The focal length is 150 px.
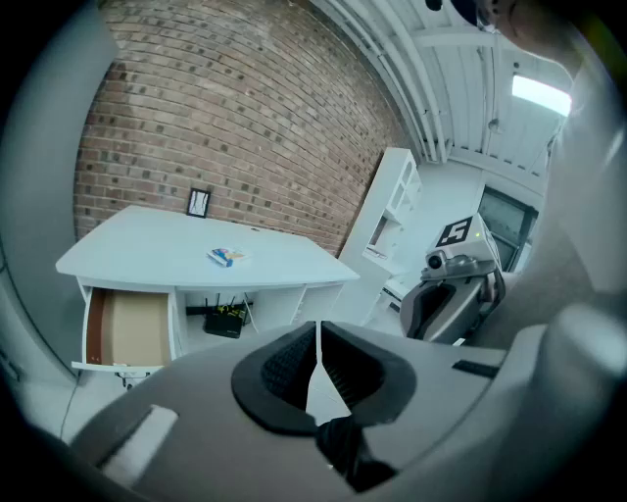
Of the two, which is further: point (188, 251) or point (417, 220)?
point (417, 220)

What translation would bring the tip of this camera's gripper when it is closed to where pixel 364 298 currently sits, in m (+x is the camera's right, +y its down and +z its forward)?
(0.470, 0.435, 1.260)

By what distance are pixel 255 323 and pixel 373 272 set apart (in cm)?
112.8

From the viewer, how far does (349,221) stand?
1581mm

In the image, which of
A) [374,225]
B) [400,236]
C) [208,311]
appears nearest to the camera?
[208,311]

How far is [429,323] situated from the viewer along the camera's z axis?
10.7 cm

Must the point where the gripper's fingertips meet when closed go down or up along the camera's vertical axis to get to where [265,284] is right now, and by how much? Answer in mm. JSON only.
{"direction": "down", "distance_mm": 62}

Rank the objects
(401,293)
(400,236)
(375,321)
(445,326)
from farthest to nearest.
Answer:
1. (400,236)
2. (375,321)
3. (401,293)
4. (445,326)

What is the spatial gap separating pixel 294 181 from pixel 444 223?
2130mm

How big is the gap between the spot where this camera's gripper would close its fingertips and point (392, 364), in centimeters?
6.6

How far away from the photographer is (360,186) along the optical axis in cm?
144.5

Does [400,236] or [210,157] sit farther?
[400,236]

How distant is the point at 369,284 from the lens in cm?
135.1

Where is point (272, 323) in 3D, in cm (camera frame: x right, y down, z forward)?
(-27.7, 47.8, 87.3)

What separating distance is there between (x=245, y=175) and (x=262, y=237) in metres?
0.393

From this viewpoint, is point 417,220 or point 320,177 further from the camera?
point 417,220

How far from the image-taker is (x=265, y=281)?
1.491ft

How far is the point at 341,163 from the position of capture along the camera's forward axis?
3.833 feet

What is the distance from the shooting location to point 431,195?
187.5cm

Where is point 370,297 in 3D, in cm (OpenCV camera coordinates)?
(52.1, 46.5, 132.6)

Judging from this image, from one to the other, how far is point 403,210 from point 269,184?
1589 millimetres

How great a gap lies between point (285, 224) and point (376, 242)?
4.825ft

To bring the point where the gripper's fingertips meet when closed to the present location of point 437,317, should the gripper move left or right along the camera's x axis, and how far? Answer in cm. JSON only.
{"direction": "right", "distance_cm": 10.3}

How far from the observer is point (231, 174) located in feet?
2.415

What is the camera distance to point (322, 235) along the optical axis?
1430 millimetres

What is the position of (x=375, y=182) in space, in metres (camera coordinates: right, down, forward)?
(0.620, -0.687, 1.407)
